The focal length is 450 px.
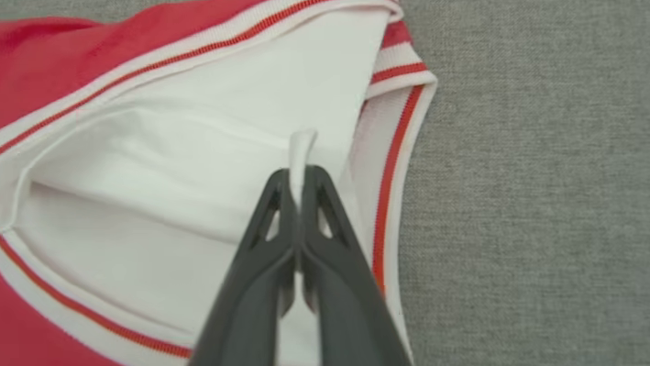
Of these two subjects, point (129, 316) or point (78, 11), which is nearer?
point (129, 316)

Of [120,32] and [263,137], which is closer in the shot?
[263,137]

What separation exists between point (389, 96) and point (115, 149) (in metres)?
0.10

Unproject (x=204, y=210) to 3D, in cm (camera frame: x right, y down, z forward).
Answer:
(-3.8, 0.9, 14.0)

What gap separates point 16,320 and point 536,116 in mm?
195

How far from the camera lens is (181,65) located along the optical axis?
0.485 ft

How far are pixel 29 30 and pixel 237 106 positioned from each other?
105 millimetres

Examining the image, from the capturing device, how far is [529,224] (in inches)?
6.05

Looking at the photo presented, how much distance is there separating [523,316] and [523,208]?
0.03 meters

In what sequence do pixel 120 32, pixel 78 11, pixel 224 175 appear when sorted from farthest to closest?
pixel 78 11 > pixel 120 32 > pixel 224 175

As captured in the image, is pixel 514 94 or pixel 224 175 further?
pixel 514 94

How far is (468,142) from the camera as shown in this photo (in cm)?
16.2

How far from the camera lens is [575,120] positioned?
161 millimetres

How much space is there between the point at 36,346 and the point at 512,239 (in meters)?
0.16

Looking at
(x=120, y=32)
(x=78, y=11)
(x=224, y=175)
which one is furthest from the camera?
(x=78, y=11)

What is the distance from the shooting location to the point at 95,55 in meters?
0.16

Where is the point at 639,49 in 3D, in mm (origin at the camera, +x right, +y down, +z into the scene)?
(111, -48, 166)

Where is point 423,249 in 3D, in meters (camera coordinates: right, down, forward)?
(0.032, 0.021, 0.155)

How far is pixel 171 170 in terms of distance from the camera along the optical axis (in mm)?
143

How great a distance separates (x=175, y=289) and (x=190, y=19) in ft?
0.31

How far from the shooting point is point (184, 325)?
14.5 cm

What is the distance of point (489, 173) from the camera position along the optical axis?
0.520 feet

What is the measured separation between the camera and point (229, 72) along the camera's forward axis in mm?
146
